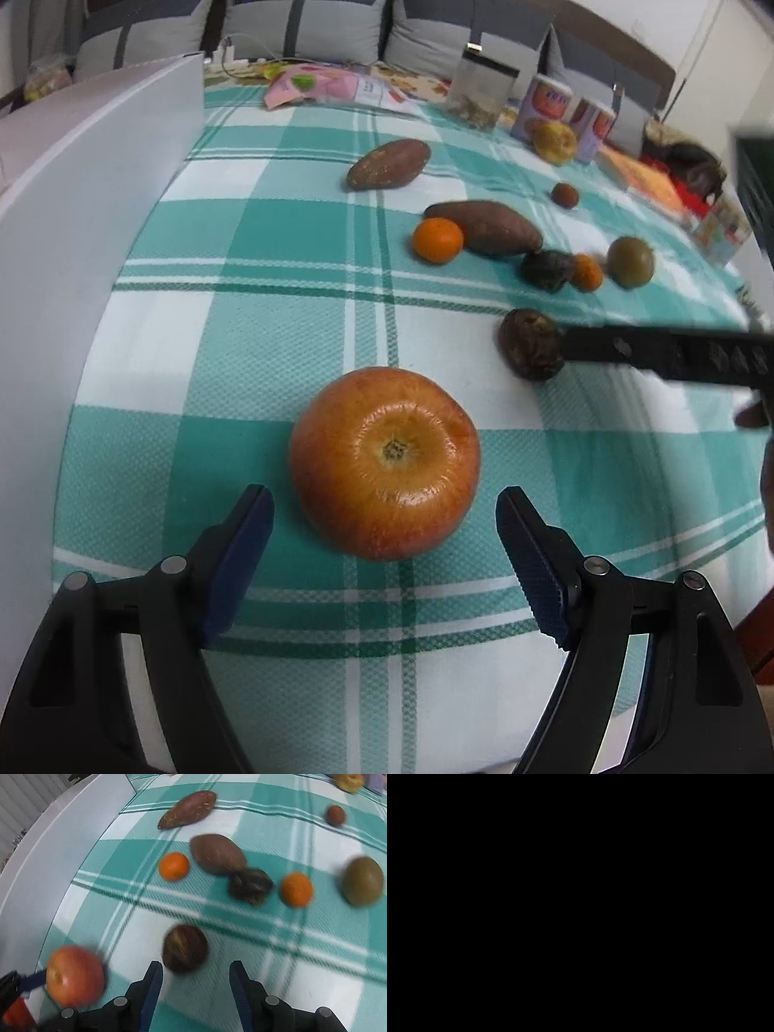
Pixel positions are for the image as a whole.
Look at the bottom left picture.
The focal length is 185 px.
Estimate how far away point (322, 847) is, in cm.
16.5
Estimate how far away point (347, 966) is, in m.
0.11
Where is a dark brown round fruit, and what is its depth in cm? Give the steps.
Pixel: (185, 948)
Edges: (161, 947), (208, 951)
Size in the image = √((208 - 161)² + (951 - 947)²) = 47 px
Physical size ≈ 3.8 cm
Distance = focal length · physical size / size in the image = 185 · 3.8 / 47 = 15.0 cm
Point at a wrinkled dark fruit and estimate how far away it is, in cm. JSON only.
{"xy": [250, 886], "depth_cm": 14.1}
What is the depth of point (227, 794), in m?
0.25
